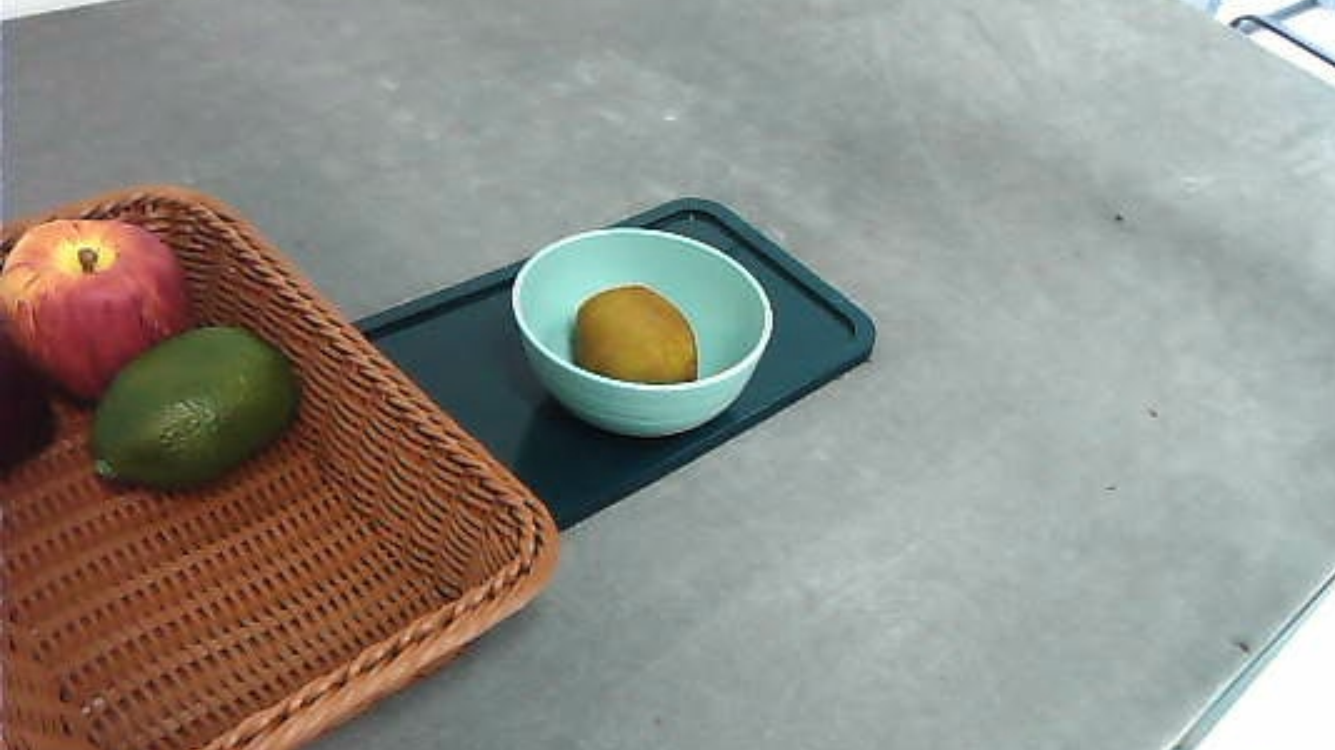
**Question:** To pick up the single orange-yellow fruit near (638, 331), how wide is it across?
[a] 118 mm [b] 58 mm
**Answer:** b

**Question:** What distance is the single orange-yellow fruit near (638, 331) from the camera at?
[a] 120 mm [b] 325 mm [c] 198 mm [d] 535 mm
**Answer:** d

